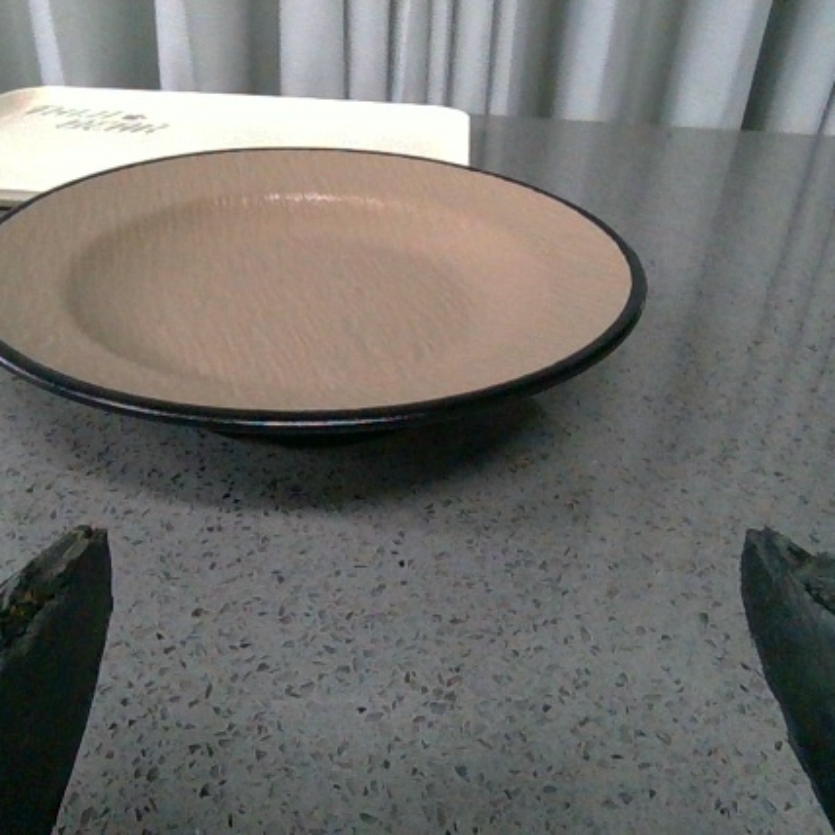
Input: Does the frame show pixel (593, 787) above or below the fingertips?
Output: below
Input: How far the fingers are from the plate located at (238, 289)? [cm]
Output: around 21.0 cm
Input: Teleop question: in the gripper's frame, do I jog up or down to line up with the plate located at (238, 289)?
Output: down
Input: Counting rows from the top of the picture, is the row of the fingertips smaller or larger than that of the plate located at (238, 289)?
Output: larger
